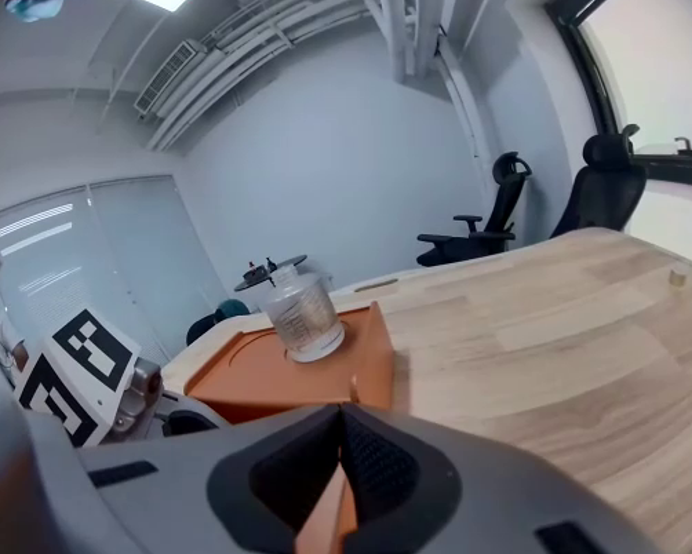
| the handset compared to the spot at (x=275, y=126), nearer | Handset not found |
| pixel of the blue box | No blue box visible |
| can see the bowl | No |
